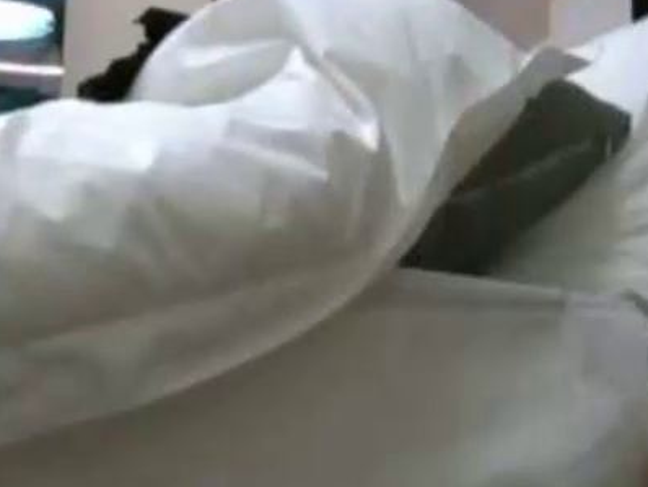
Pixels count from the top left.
The estimated depth of pixel (365, 381) from the camera is 20.2 inches.
In this image, the depth of pixel (218, 311) is roughly 17.0 inches.
Pixel (402, 474) sits 20.4 inches from the camera.
